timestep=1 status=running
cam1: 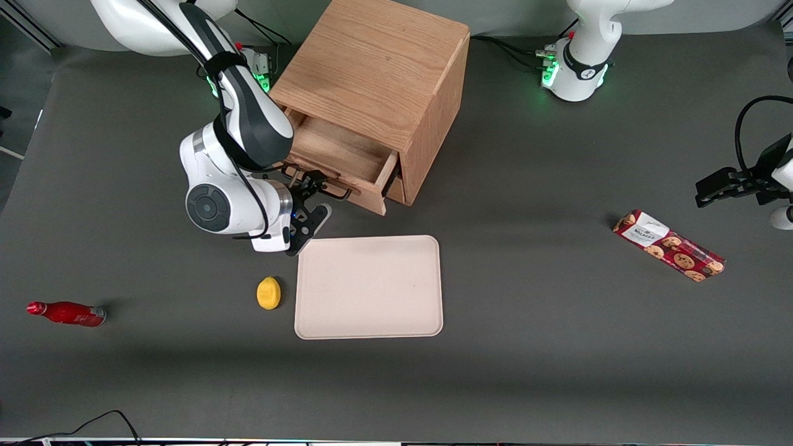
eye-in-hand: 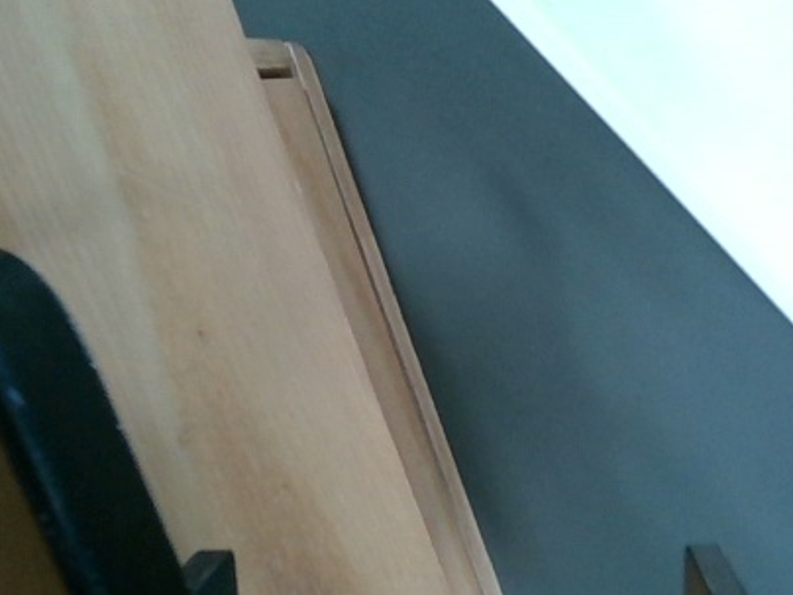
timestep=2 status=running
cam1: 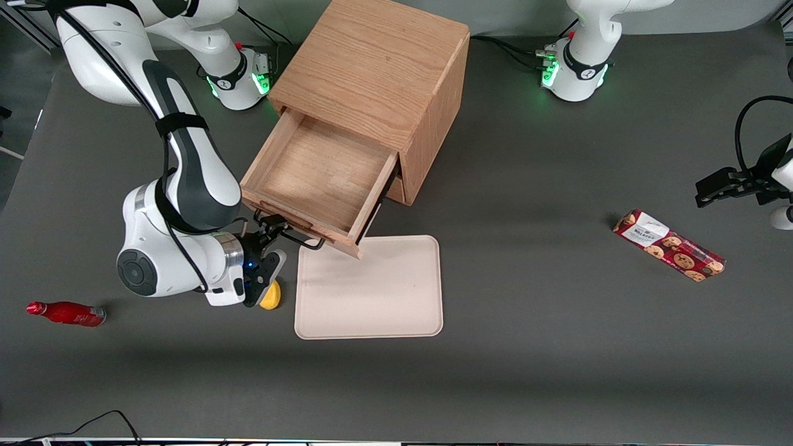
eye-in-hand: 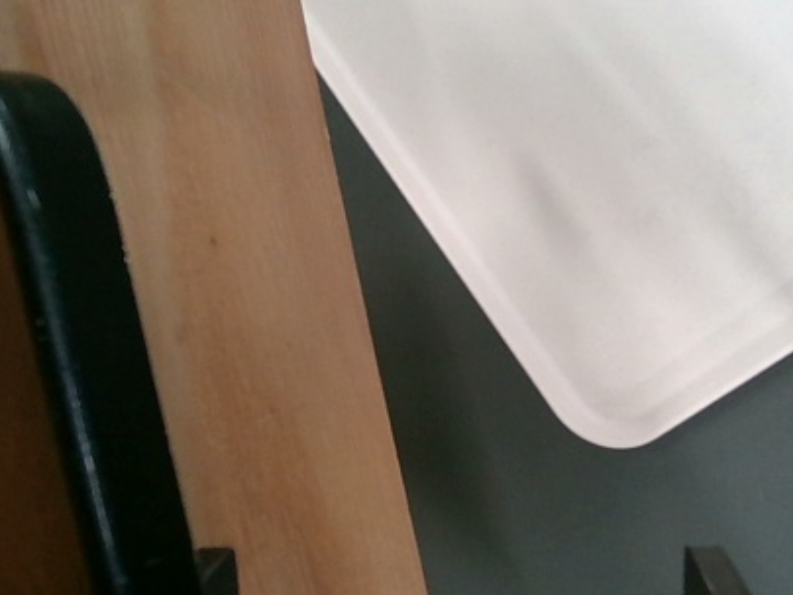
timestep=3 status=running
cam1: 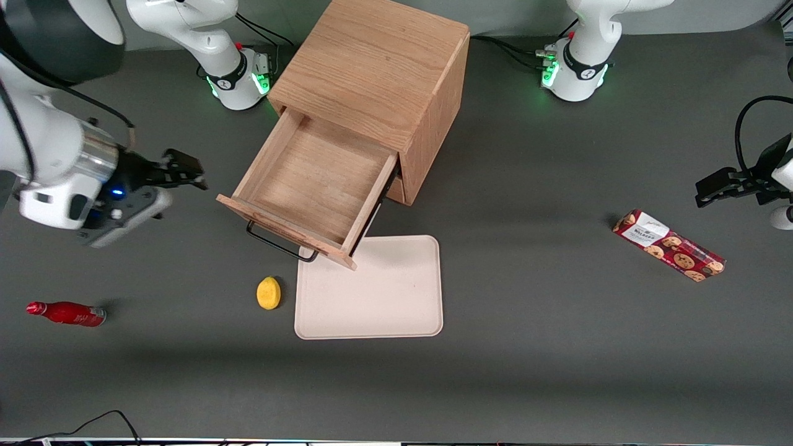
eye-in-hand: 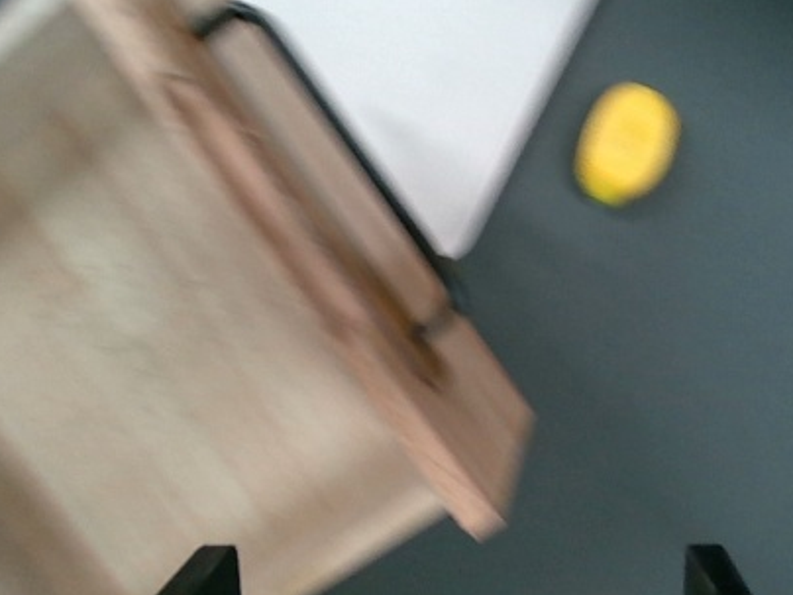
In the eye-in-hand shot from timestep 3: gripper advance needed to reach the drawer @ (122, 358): 21 centimeters
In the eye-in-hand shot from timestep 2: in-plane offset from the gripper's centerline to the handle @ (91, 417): left: 4 centimeters and up: 4 centimeters
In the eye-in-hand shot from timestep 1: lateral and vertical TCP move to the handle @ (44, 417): left: 5 centimeters and up: 5 centimeters
